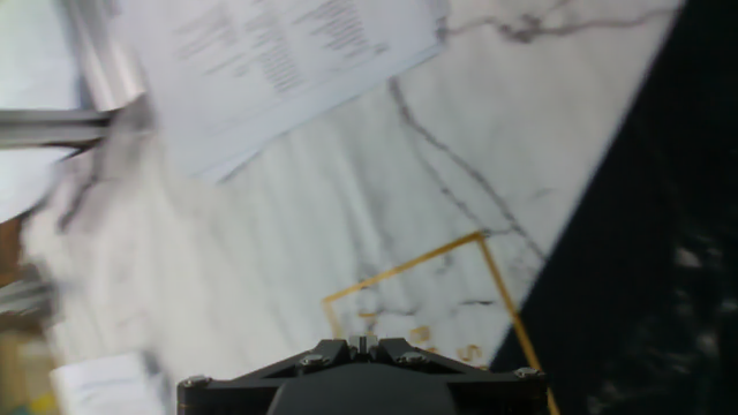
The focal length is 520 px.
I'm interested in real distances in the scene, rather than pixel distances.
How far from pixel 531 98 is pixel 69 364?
710mm

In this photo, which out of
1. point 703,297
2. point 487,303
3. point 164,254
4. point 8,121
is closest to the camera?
point 703,297

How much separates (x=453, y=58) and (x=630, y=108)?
0.132m

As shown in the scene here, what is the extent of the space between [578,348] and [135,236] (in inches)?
19.55

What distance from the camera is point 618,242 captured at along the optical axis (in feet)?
1.202

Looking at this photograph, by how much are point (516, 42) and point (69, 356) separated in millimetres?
715

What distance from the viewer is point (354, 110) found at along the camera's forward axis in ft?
1.488

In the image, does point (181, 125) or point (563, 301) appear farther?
point (181, 125)

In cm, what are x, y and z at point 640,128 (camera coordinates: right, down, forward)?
(17.9, -4.9, 35.0)

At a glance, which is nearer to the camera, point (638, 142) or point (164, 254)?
point (638, 142)

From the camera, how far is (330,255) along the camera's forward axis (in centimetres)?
48.8

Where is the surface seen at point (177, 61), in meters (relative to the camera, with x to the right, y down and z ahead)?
(-0.202, -0.146, 0.542)

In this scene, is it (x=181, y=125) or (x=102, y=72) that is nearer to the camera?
(x=181, y=125)

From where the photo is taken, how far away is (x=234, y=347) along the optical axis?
569 mm

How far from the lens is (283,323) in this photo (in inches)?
20.85

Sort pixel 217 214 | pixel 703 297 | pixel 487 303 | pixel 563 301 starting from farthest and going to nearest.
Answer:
pixel 217 214 > pixel 487 303 > pixel 563 301 > pixel 703 297

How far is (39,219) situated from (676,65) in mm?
755

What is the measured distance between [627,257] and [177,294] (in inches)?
18.56

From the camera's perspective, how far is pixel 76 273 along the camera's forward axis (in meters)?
0.690

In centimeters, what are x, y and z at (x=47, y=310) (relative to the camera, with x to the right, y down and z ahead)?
(-44.8, 14.9, 72.2)

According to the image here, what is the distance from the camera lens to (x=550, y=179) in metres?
0.383

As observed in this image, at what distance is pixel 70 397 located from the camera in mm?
734

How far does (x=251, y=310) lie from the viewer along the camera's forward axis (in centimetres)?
54.8
